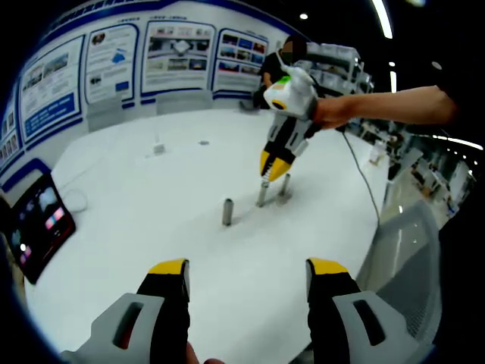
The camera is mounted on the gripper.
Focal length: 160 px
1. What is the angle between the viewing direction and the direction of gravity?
approx. 55°
